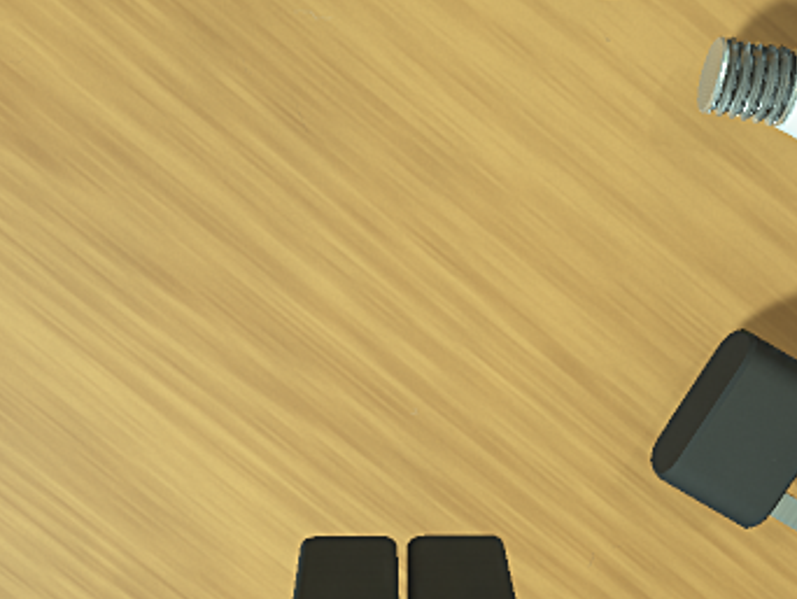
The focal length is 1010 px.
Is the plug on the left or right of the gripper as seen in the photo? Right for the plug.
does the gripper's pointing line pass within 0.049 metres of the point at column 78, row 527 no
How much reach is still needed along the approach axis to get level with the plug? 0.107 metres in the pointing direction.
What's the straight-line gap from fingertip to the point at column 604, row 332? 0.143 metres in a straight line.
